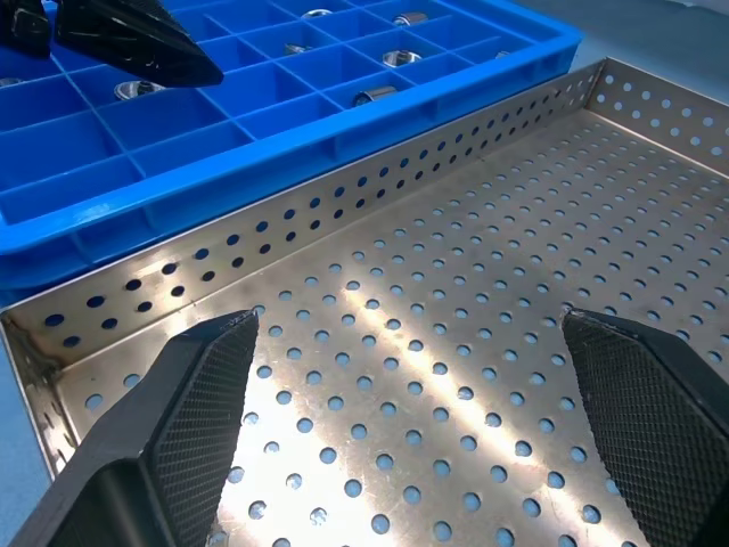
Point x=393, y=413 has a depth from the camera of 7.5 in.
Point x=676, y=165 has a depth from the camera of 13.0 in.
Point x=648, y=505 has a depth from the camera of 2.8 in.
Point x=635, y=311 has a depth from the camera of 9.3 in.
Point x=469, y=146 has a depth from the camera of 12.0 in.
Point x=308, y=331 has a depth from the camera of 8.5 in.
